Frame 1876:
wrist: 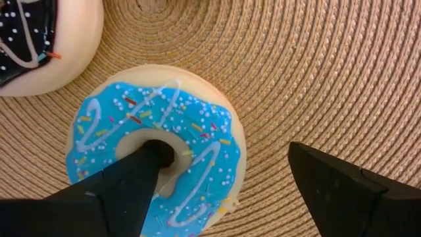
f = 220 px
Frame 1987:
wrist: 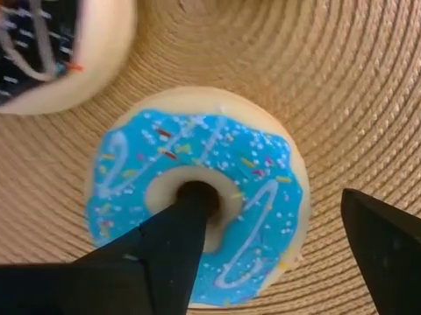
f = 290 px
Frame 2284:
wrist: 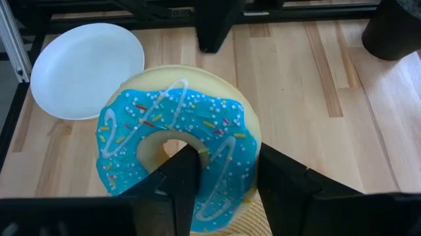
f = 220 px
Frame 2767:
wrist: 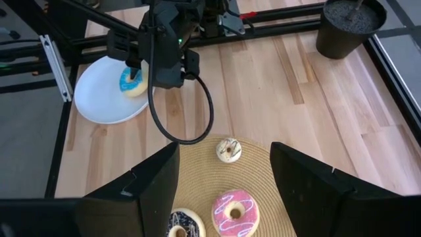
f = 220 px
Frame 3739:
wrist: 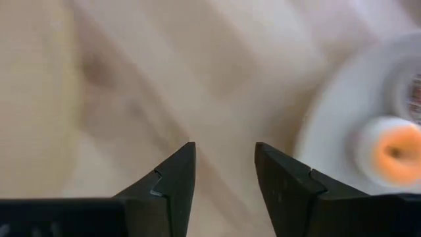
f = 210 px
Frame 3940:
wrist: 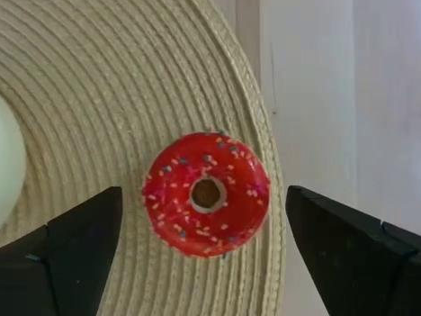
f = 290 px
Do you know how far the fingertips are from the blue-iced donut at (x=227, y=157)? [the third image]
0.8 inches
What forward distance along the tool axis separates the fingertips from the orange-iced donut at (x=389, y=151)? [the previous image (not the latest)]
1.1 inches
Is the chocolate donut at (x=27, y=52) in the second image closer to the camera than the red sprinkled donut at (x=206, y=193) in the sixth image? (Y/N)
Y
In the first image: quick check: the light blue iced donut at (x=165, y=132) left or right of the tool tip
Left
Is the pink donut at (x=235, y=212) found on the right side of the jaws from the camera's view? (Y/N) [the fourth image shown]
Y
